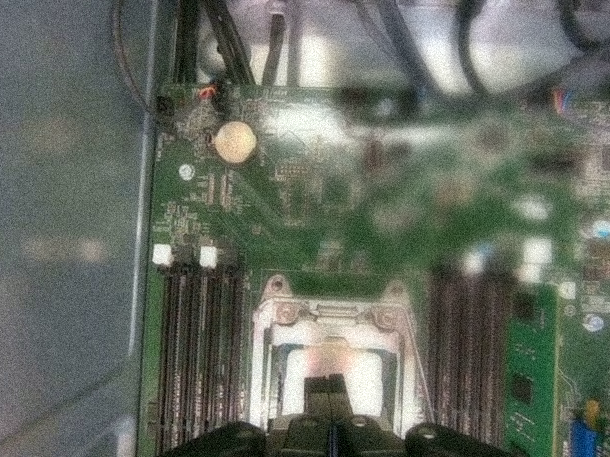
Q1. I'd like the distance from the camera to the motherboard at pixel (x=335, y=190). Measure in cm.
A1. 18.8

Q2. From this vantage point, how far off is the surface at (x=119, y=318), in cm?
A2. 16.5

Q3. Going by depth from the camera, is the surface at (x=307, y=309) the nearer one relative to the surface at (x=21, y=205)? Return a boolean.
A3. false

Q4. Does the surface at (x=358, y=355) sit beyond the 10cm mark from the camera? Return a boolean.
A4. true

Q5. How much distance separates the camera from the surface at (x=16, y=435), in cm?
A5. 10.8

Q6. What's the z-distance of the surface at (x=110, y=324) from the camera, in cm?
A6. 15.8

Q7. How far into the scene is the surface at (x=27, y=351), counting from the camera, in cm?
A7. 11.1

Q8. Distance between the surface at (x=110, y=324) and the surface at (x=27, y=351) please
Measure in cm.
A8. 4.7

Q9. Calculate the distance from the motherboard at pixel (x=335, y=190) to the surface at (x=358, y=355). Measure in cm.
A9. 7.7

